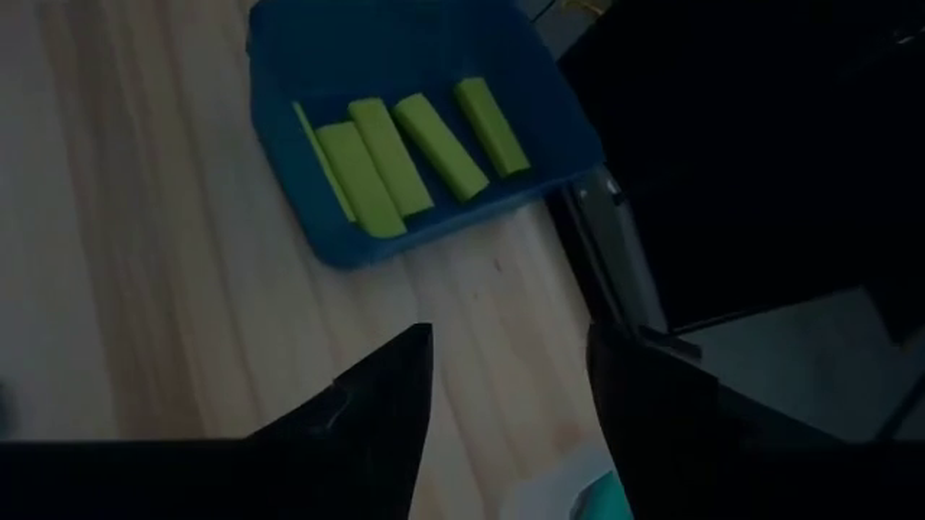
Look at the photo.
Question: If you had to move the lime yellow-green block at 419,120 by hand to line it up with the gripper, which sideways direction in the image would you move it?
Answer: Right.

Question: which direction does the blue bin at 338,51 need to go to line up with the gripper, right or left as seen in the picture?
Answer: Right.

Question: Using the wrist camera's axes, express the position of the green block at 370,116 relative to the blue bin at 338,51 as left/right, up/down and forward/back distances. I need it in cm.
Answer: Right 1.2 centimetres, then down 2.7 centimetres, then forward 2.7 centimetres.

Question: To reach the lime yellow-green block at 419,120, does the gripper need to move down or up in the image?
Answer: Up.

